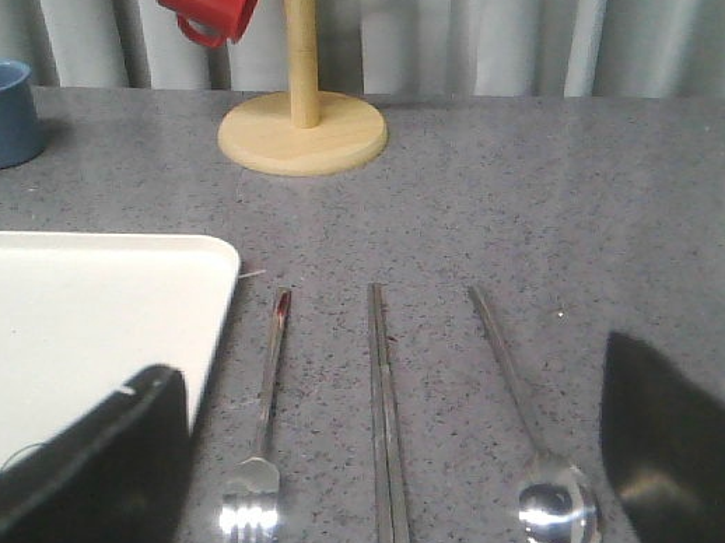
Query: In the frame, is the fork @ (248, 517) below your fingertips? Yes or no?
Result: yes
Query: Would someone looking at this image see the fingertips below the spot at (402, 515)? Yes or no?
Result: no
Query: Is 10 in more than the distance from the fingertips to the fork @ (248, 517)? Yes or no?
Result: yes
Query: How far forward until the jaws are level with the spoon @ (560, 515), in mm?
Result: ~149 mm
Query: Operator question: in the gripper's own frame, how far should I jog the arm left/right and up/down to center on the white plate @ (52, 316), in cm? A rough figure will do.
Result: 20 cm to the left, 13 cm down
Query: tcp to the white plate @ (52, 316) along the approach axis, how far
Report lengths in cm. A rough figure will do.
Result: ~27 cm
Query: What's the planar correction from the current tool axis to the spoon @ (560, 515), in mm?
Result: 74 mm to the right, 164 mm down
